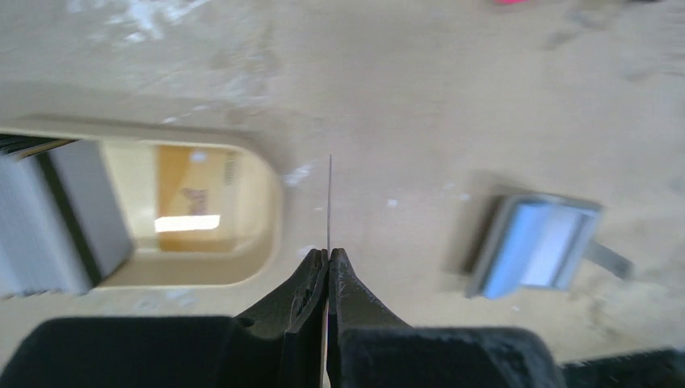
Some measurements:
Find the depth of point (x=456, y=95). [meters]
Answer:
0.280 m.
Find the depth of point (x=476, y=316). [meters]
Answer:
0.377 m.
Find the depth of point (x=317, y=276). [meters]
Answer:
0.106 m.
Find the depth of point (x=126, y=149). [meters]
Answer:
0.233 m.
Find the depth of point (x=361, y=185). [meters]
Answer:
0.287 m.
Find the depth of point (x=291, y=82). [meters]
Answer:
0.245 m.
